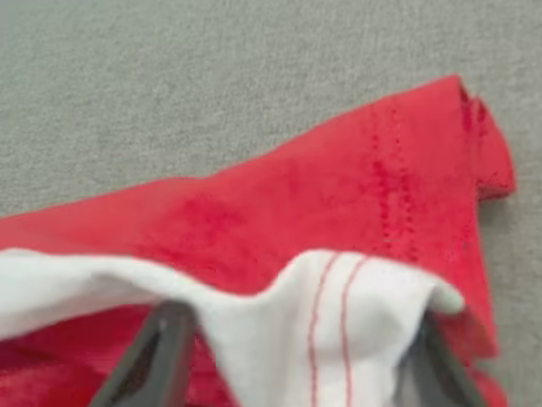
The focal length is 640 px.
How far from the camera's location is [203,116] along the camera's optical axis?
0.700 feet

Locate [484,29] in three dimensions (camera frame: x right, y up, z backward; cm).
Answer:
(6.4, 5.2, -19.6)

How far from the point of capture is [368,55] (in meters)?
0.21

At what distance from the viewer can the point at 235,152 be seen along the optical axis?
0.20 m

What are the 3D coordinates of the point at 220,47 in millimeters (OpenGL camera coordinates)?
(-18, 56, -240)

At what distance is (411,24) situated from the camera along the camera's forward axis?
0.21 metres

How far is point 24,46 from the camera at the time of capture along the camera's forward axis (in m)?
0.31

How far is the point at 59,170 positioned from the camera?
22.1cm

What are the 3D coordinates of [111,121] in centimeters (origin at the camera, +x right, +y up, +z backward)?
(-5.6, 2.8, -23.0)

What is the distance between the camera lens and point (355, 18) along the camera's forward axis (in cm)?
22.3

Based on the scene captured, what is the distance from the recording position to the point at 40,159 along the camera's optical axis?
0.754 ft

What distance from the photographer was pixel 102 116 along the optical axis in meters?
0.23
